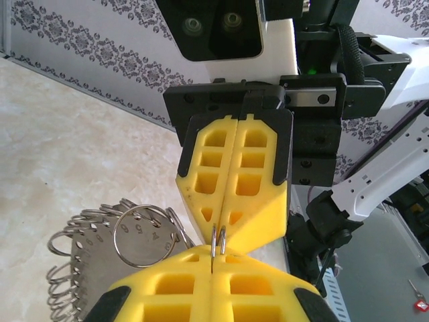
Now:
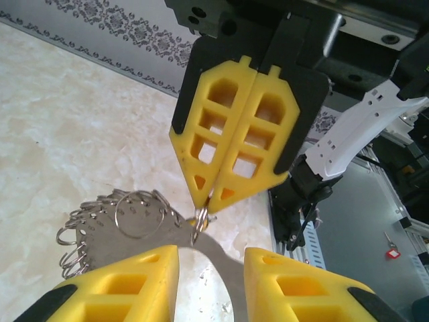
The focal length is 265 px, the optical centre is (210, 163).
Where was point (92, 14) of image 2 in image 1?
[107, 58]
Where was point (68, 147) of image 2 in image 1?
[77, 189]
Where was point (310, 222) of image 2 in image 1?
[329, 269]
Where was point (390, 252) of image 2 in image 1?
[418, 304]
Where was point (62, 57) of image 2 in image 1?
[76, 98]
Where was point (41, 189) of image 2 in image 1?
[46, 234]
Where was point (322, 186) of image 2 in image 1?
[341, 228]
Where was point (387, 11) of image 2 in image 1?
moved
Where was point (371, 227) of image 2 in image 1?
[394, 273]
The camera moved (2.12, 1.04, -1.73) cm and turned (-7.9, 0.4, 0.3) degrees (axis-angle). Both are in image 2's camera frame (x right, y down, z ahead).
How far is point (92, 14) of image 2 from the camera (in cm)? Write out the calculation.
In image 1: (107, 58)
Lens distortion: small
Corrected for the turn = (107, 58) rotated by (7.9, -0.4, -0.3) degrees = (97, 13)
Disparity in x = 97 - 92 = 5 px, too small to triangulate
Estimated depth ≈ 61.6 cm
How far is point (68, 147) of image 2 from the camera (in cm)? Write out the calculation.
In image 1: (77, 189)
Lens distortion: small
Corrected for the turn = (77, 189) rotated by (7.9, -0.4, -0.3) degrees = (75, 153)
Disparity in x = 75 - 68 = 7 px, too small to triangulate
Estimated depth ≈ 43.6 cm
